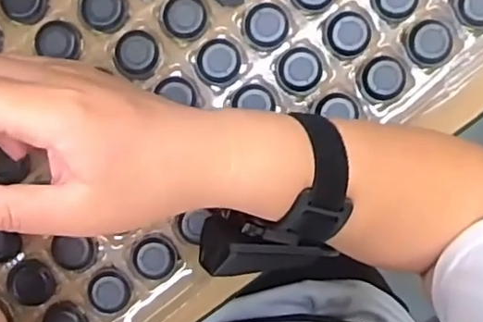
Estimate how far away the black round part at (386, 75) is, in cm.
37.3
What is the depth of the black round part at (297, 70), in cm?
37.6
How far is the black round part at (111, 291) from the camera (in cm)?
39.0
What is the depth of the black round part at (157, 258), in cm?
39.0
